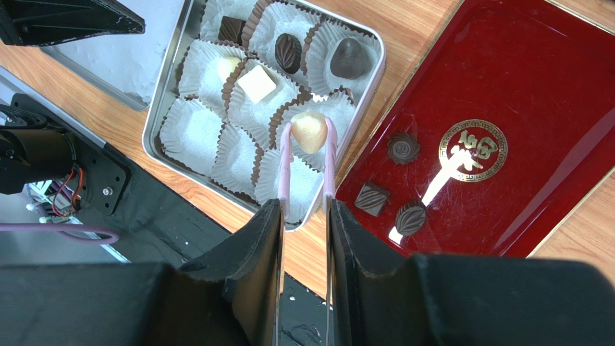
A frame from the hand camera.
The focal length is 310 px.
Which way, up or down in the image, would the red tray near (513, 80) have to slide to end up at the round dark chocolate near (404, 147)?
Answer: down
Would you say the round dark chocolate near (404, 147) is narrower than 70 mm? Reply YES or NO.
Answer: YES
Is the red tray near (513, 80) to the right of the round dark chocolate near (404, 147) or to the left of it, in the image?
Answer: right
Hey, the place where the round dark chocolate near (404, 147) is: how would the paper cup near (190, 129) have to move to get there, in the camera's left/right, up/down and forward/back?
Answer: 214 mm to the right, 26 mm down, 68 mm back
